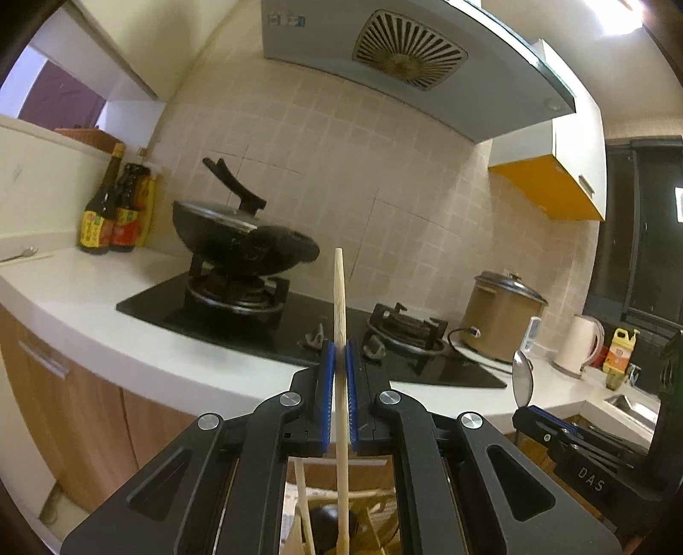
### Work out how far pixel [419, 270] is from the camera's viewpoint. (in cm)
91.7

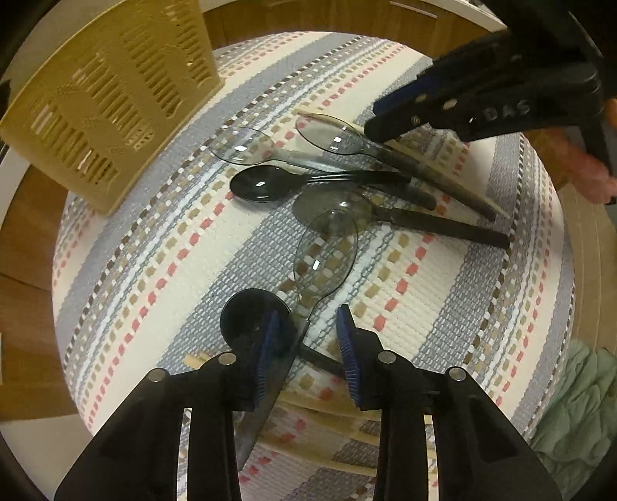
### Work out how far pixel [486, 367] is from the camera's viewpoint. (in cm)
11.7

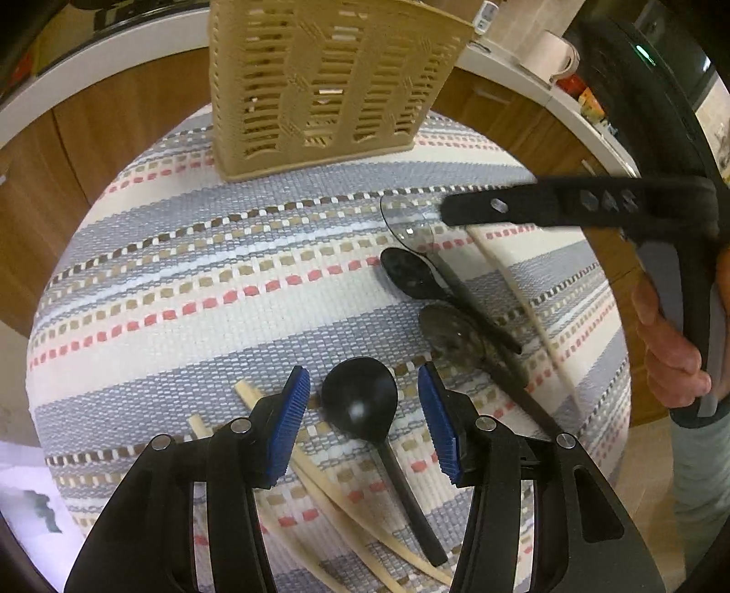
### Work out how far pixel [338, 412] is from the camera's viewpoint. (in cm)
12.2

